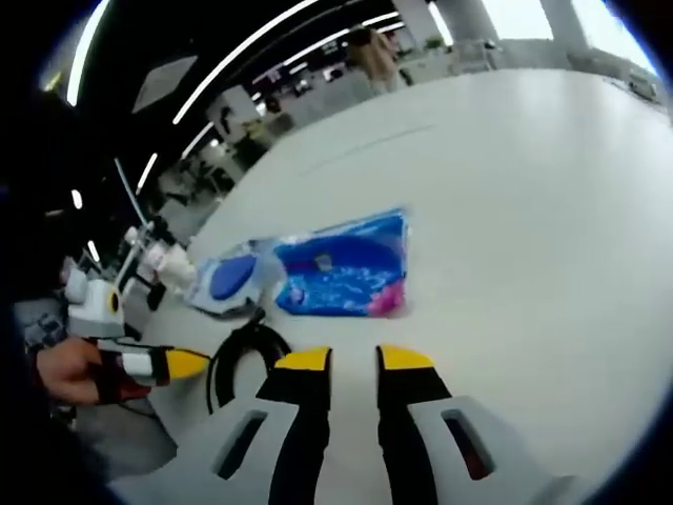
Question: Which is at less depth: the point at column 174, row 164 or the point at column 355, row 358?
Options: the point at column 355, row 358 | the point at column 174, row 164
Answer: the point at column 355, row 358

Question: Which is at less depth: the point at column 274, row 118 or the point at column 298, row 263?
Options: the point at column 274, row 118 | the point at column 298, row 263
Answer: the point at column 298, row 263

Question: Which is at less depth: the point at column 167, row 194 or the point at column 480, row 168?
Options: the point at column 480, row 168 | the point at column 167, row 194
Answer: the point at column 480, row 168

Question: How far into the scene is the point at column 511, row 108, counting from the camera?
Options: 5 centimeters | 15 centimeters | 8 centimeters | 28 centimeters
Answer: 28 centimeters

